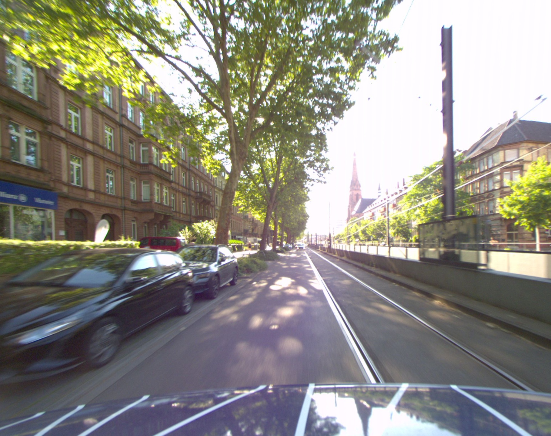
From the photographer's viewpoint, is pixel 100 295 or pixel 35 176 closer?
pixel 100 295

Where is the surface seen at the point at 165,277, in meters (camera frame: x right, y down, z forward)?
(-2.13, 1.22, 5.79)

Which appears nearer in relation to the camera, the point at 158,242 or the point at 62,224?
the point at 62,224

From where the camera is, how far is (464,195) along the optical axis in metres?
43.6

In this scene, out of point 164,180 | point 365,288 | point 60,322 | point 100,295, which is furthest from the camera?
point 164,180

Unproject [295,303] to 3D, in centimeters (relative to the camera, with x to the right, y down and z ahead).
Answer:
(59, 233, 732)

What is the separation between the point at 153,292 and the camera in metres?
4.98

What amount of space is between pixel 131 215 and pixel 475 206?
51.2 metres

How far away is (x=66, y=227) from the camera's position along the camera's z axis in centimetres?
2178

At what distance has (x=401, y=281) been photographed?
31.3 feet

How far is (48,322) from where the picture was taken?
3417 millimetres

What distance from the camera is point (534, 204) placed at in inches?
824

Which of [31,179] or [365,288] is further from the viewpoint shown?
[31,179]

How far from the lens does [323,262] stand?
22.0 m

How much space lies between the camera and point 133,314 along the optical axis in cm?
434

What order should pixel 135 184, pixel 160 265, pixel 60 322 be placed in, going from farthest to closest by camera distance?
pixel 135 184
pixel 160 265
pixel 60 322

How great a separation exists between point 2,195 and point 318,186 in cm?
2409

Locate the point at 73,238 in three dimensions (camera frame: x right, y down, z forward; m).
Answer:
(-14.34, 1.64, 22.20)

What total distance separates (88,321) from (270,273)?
1193 cm

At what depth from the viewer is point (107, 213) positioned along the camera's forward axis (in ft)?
82.1

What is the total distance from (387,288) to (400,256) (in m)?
24.2

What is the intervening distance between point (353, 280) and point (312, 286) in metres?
2.55

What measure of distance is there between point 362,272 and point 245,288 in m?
6.49
